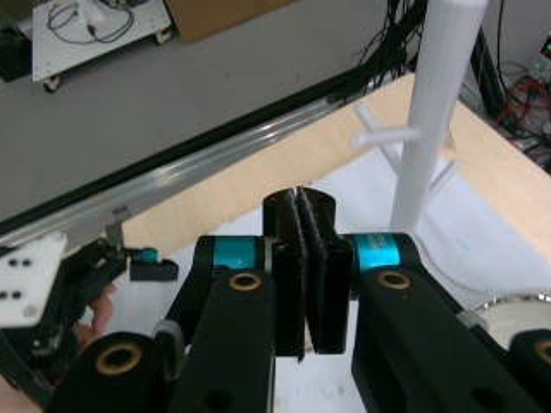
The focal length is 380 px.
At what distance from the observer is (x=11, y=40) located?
1.666m

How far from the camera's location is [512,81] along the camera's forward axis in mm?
1284

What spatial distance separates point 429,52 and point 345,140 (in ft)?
1.044

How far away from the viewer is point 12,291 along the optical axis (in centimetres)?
20.8

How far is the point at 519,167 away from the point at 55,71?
70.41 inches

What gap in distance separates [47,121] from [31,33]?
2.244 feet

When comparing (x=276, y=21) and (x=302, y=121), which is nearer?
(x=302, y=121)

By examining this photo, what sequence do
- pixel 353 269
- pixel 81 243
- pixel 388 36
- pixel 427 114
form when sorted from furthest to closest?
pixel 81 243
pixel 388 36
pixel 427 114
pixel 353 269

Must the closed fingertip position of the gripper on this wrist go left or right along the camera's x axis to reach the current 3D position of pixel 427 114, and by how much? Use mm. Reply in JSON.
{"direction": "right", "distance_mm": 68}

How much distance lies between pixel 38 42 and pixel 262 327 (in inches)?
86.14

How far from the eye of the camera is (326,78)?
1.411 metres

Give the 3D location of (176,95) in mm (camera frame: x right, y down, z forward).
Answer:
(-404, -451, 1499)

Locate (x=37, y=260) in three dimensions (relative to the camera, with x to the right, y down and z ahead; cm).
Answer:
(-14.7, 3.4, 22.3)

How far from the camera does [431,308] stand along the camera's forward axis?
64 millimetres

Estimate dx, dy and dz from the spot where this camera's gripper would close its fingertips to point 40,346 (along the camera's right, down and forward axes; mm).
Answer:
(-156, 85, 121)

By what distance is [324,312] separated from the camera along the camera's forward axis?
3.31 inches

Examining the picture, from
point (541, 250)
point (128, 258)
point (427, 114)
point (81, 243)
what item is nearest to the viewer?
point (427, 114)

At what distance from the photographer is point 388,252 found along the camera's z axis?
0.276ft

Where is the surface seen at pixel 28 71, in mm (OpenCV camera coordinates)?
(-1213, -664, 1761)

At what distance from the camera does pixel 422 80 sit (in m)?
0.164

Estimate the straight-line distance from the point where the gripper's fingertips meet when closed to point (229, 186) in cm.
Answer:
35.6

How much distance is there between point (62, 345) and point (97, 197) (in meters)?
1.135

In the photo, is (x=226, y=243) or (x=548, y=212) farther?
(x=548, y=212)

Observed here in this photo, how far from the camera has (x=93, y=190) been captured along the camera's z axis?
1260mm

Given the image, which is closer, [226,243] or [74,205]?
[226,243]

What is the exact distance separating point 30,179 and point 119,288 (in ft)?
4.248

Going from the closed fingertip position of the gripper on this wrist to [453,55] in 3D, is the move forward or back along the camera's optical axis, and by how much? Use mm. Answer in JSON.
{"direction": "forward", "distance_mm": 34}
